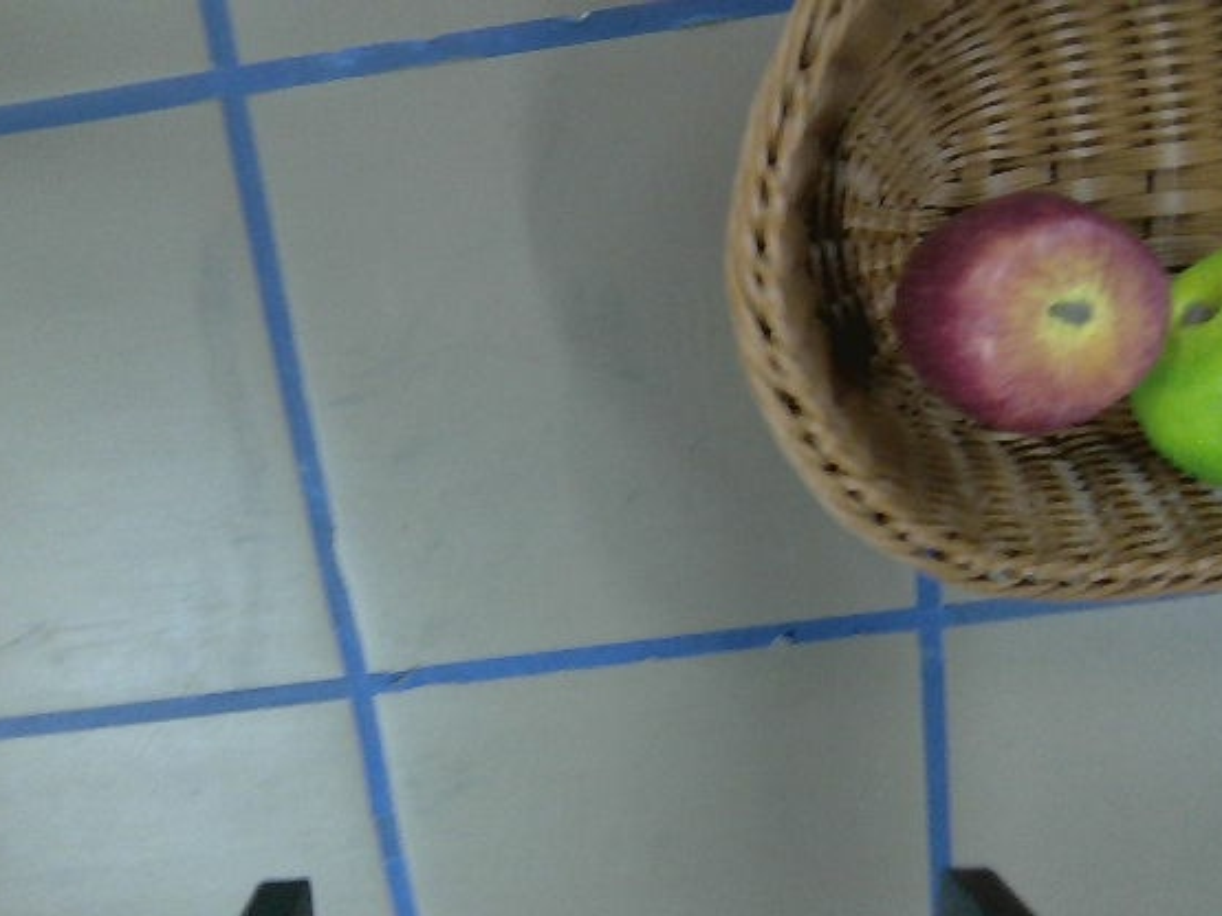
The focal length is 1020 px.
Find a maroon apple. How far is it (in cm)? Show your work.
Pixel: (1031, 318)
Edges: (946, 224), (1118, 397)
Size in the image = √((1118 - 946)² + (397 - 224)²) = 244 px
True size ≈ 7.6 cm
Depth = focal length × true size / size in the image = 1020 × 7.6 / 244 = 31.8 cm
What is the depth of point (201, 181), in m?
0.370
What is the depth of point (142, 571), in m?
0.411
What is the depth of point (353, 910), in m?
0.453
